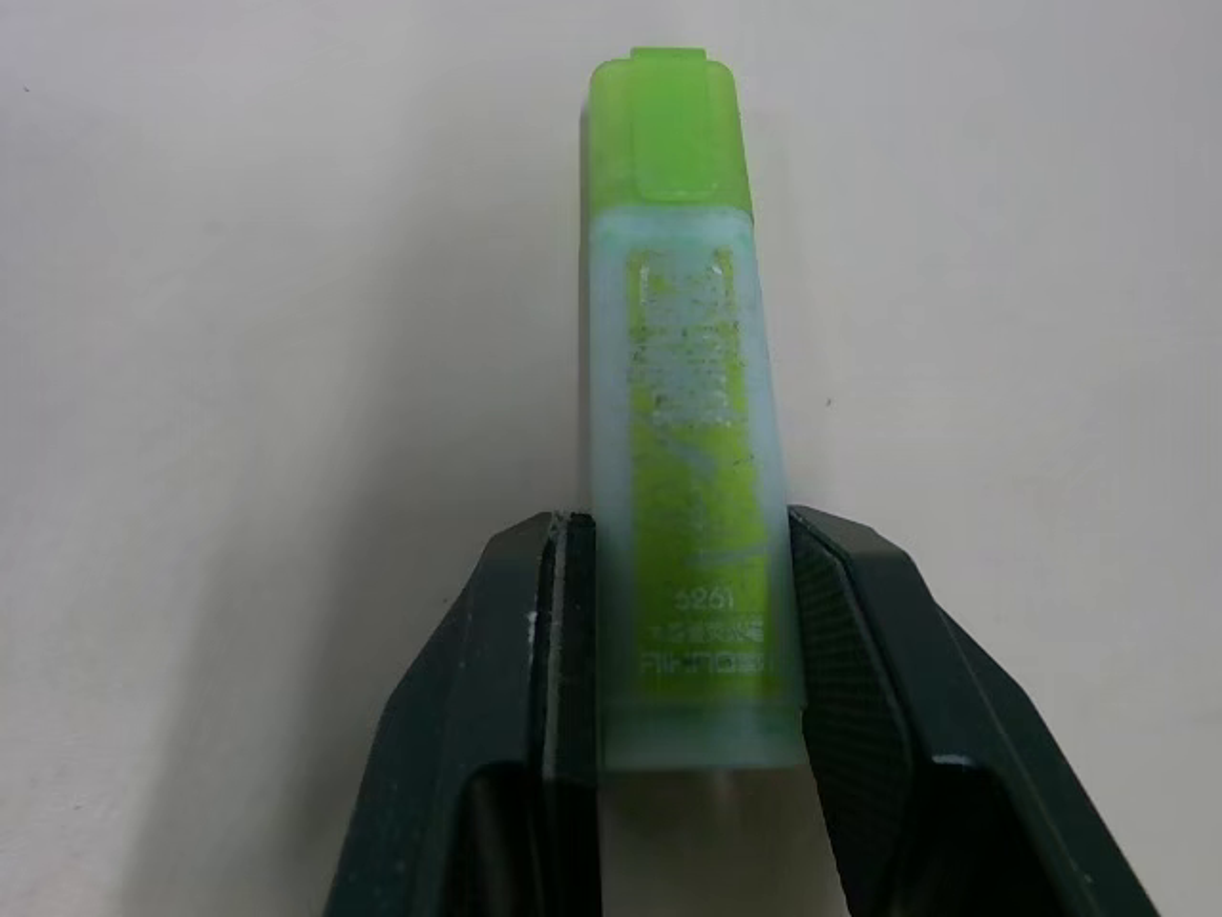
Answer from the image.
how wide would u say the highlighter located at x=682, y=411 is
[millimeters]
22

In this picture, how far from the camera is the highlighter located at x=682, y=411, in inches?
3.5

